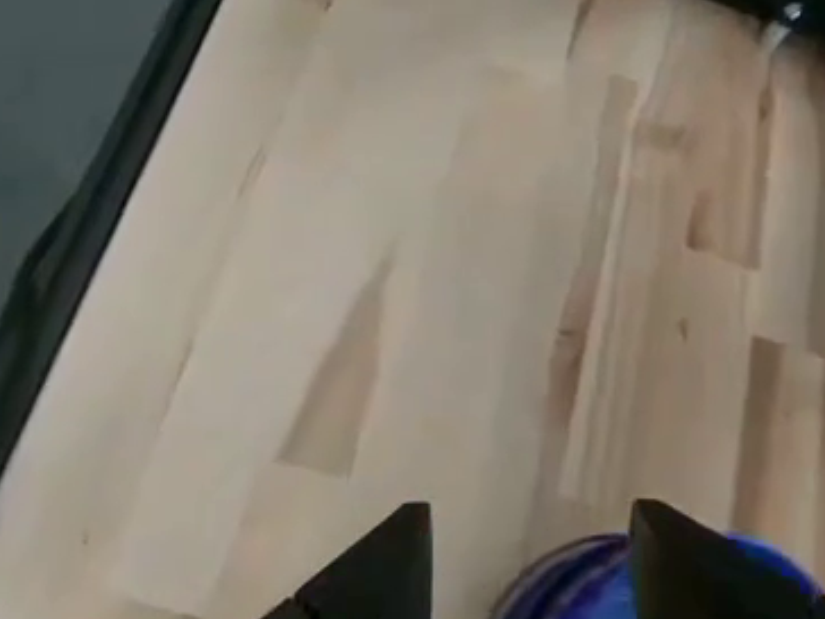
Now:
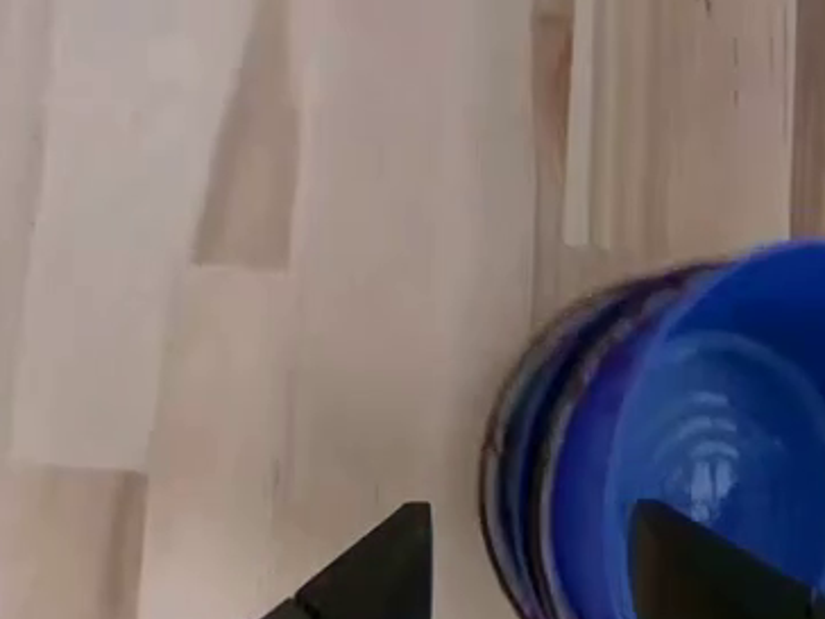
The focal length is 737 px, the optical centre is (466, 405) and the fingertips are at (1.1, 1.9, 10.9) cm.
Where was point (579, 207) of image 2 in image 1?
[573, 471]
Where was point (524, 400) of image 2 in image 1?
[514, 614]
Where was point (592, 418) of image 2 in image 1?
out of view
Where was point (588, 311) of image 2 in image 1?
[571, 551]
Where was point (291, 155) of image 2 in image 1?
[367, 393]
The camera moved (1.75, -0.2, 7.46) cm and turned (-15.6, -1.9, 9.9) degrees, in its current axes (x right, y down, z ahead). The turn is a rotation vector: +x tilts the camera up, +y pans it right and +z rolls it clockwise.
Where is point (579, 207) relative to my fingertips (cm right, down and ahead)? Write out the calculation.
Match in image 1: (573, 471)
Lens distortion: small
Without the rotation = (573, 471) rotated by (15.6, 1.9, -9.9) degrees = (592, 247)
Parallax in y = 247 - 207 = 40 px
Pixels from centre = 247 - 405 = -158 px
Depth = (focal length * move down - pixels from centre * move ahead) / parallax = (737 * (-0.2) - (-158) * 7.46) / 40 = (-147.4 - (-1178.68)) / 40 = 1031.28 / 40 = 25.8 cm
Right of the camera = (x - centre x) * depth / focal length = (579 - 466) * 25.8 / 737 = 4.0 cm
Down from the camera = (y - centre y) * depth / focal length = (207 - 405) * 25.8 / 737 = -6.9 cm
Offset = (right, down, depth) - fingertips = (4.0, -6.9, 25.8) - (1.1, 1.9, 10.9) = (2.9, -8.8, 14.9) cm
Between the fingers? no
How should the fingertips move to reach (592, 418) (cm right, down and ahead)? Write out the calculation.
Match in image 1: out of view, so can't triangulate
Depth by eye ≈ 14.9 cm
Right of the camera = (x - centre x) * depth / focal length = (592 - 466) * 14.9 / 737 = 2.5 cm
Down from the camera = (y - centre y) * depth / focal length = (418 - 405) * 14.9 / 737 = 0.3 cm
Offset = (right, down, depth) - fingertips = (2.5, 0.3, 14.9) - (1.1, 1.9, 10.9) = (1.4, -1.6, 4.0) cm
Between the fingers? no
